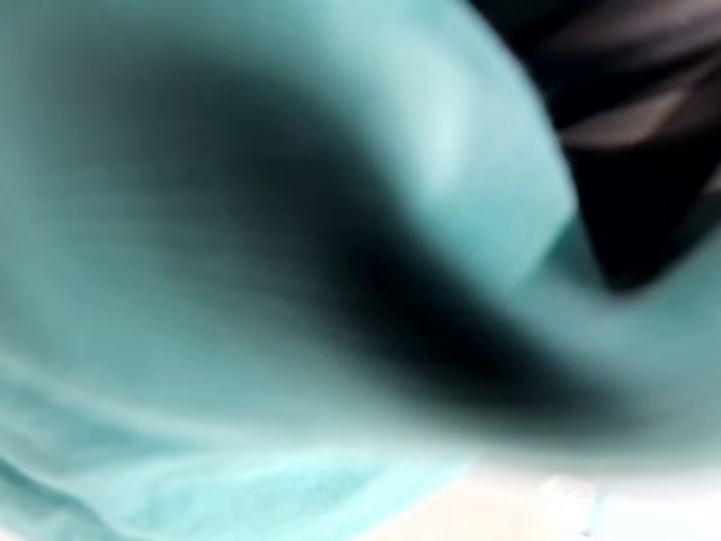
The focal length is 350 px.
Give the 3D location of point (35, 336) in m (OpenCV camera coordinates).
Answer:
(-0.063, 0.009, 0.066)

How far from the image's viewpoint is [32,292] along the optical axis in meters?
0.06

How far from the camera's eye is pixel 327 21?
0.05m

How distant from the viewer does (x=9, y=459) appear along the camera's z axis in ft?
0.27

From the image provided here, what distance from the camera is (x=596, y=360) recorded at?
0.07 meters

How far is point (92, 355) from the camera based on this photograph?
0.07 m

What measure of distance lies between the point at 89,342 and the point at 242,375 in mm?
29

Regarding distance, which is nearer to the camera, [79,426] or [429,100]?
[429,100]

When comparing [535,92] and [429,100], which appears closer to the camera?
[429,100]

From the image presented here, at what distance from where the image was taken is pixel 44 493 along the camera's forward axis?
8.6cm

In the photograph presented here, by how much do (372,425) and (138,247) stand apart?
0.06 metres

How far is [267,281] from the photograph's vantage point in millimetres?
62

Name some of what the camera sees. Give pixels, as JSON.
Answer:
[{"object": "teal cloth", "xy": [283, 225]}]

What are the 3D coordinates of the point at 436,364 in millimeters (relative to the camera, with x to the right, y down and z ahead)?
(13, 14, 67)

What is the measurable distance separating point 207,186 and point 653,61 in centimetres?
9.5

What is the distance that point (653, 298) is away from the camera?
65mm
